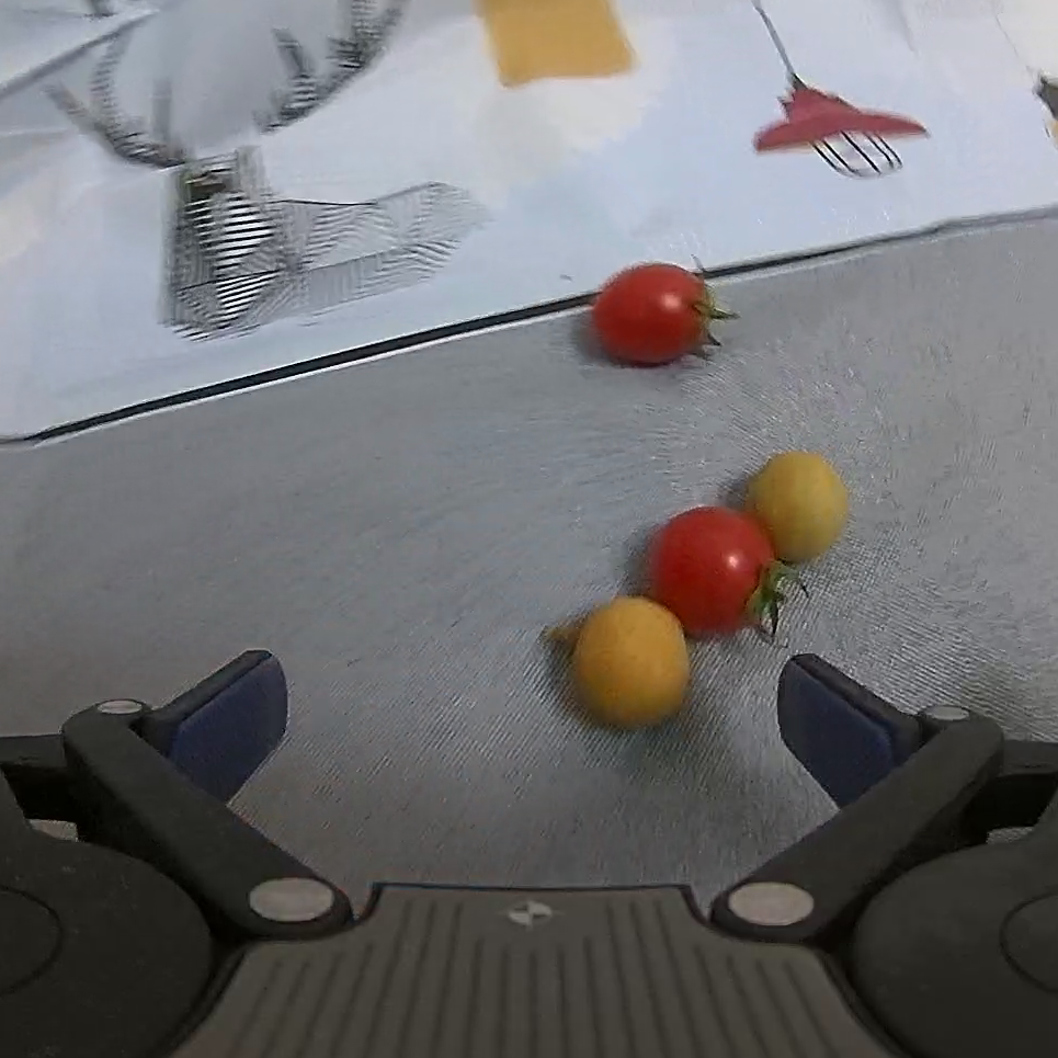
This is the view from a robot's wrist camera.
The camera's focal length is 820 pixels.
Input: If the camera were level and pointing due north, would the printed cloth at (340, 95) be toward the west or east?
Output: West.
Input: Does a tool sliding straight from the orange cherry tomato at (630, 660) to the yellow cherry tomato at (797, 503) move toward the image's left edge?
Output: No.
Input: If I drag the orange cherry tomato at (630, 660) straight away from the yellow cherry tomato at (797, 503), which way does it move in the image, right or left?
Output: Left.
